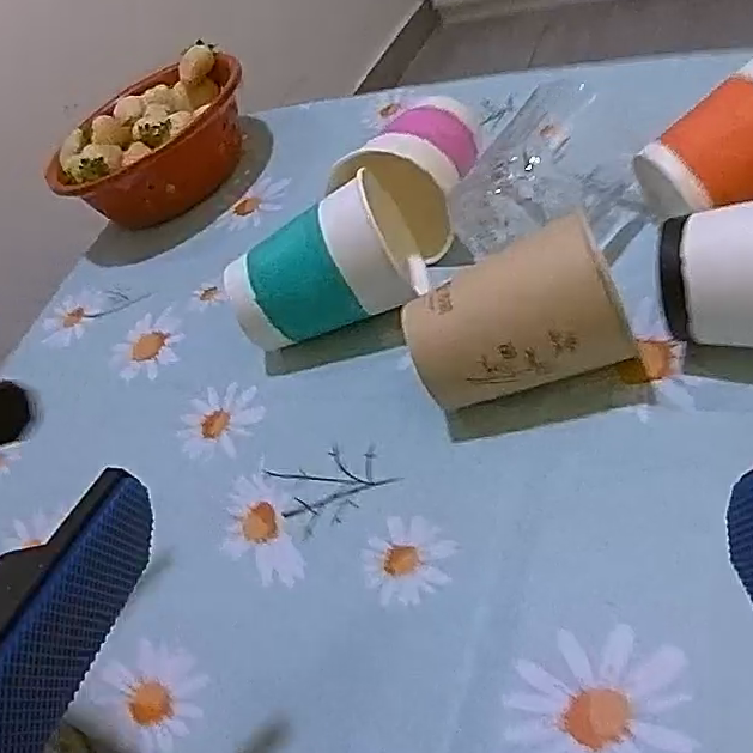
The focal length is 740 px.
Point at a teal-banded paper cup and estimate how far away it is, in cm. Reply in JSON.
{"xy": [346, 262], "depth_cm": 35.1}
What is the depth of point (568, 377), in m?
0.322
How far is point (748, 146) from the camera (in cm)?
31.5
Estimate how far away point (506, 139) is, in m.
0.359
